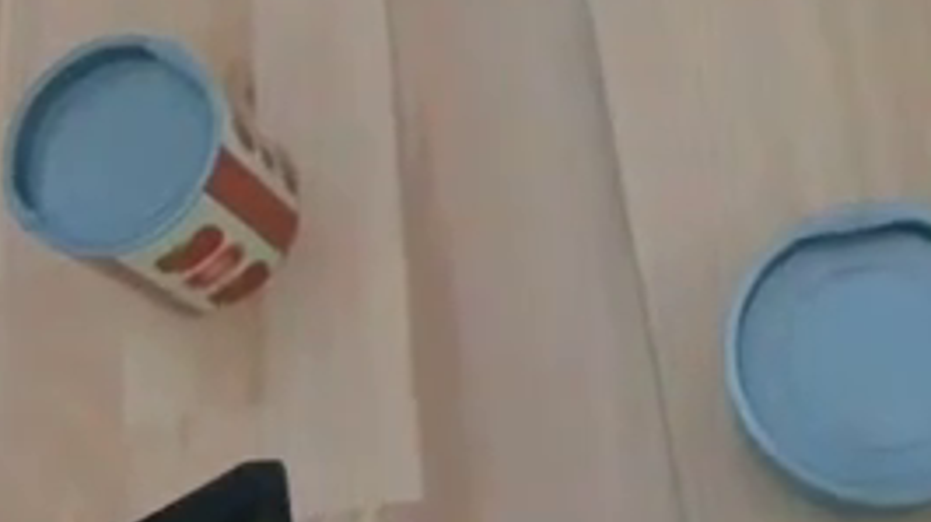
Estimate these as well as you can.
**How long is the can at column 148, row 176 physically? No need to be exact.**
approximately 83 mm

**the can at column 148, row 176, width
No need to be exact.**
approximately 58 mm

